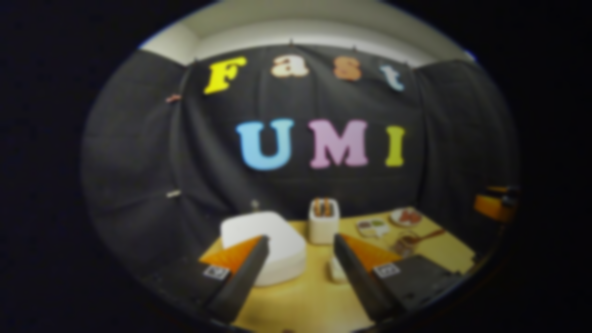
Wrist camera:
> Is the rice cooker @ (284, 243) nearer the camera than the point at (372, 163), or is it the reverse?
The rice cooker @ (284, 243).
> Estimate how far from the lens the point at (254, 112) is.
784 mm.
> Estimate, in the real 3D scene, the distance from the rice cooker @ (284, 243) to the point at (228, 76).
1104 mm.
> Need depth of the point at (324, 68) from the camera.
702 mm.
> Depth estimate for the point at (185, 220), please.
765 mm.
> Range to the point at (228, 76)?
735 mm.
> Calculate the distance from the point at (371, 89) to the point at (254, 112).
729 mm.
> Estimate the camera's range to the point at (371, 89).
686 mm.
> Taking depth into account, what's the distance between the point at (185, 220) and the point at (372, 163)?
1296 mm.
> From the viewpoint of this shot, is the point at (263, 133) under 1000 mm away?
Yes.
